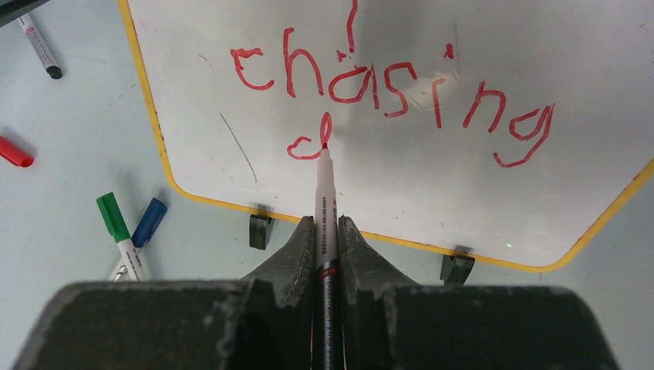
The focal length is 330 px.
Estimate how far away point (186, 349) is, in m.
0.031
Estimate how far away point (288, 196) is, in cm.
23.3
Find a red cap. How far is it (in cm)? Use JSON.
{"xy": [12, 153], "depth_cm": 28.8}
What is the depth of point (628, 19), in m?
0.137
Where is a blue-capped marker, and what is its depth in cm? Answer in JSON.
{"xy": [155, 211], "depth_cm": 27.1}
